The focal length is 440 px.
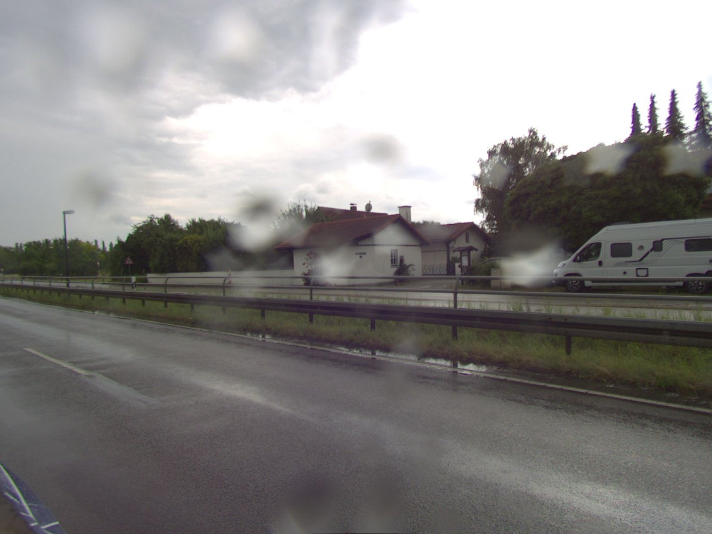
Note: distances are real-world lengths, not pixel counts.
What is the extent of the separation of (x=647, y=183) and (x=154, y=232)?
147ft

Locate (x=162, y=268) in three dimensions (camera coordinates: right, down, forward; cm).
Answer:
(-1702, 11, 3953)

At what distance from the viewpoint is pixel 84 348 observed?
901 cm

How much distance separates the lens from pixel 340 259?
98.4 ft

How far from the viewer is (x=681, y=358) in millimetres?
6521

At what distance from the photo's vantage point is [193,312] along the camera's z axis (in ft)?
43.1

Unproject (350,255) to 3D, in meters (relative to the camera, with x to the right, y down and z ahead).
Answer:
(-0.33, -0.74, 29.62)

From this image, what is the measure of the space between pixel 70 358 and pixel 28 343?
8.72ft

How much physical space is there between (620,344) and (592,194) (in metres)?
14.4

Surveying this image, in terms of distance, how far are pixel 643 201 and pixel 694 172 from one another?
9.90 ft

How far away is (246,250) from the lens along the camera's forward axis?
3551 cm

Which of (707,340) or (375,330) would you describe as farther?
(375,330)

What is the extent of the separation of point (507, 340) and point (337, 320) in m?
4.47

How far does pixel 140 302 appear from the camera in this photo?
19.7 metres

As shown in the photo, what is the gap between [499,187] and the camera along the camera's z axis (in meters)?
54.0

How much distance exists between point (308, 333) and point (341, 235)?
2173cm

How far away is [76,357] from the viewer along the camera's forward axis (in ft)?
26.5

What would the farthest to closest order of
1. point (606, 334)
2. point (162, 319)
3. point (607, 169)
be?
point (607, 169) > point (162, 319) > point (606, 334)

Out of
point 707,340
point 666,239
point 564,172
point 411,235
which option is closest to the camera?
point 707,340

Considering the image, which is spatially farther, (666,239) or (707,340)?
(666,239)

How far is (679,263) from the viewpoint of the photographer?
1543 cm

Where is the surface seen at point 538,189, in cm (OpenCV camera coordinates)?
(904, -374, 2173)
